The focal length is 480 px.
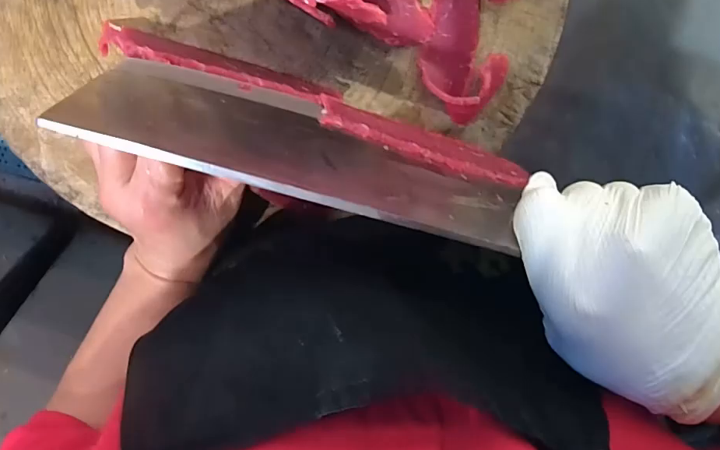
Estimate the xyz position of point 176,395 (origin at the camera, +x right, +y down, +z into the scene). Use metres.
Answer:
(-0.069, 0.070, 0.174)

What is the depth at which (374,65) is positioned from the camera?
0.269 metres

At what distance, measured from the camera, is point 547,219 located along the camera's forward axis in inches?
6.74

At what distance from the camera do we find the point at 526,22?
10.29 inches

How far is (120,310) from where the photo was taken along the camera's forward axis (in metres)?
0.273

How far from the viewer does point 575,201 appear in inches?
6.88

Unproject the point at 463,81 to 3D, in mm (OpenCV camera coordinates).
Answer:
(65, -82, 275)

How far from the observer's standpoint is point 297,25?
0.832 ft

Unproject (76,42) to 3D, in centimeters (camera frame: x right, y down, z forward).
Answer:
(-16.8, -11.1, 23.9)

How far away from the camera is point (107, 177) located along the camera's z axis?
0.211 meters

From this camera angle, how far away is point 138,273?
27.2 centimetres

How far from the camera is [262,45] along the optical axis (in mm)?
257
